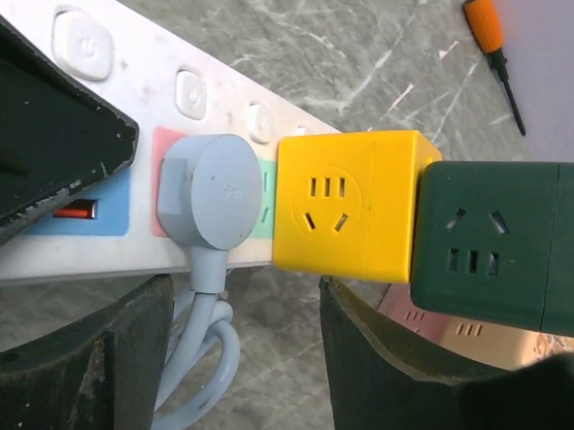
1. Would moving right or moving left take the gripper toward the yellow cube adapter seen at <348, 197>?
right
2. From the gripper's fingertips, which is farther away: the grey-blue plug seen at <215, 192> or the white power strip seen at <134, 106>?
white power strip
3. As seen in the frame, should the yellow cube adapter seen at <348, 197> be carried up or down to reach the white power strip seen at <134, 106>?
up
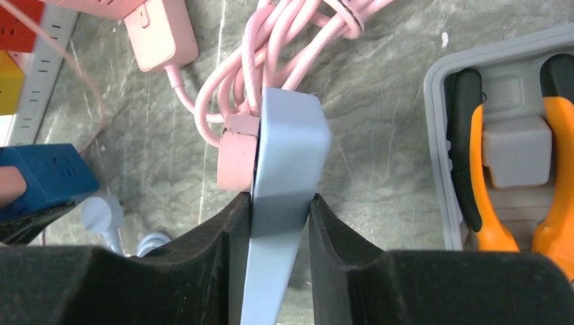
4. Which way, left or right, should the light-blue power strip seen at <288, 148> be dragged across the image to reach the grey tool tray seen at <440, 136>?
right
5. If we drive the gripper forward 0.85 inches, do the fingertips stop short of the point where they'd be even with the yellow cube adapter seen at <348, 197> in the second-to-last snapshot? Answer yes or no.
Yes
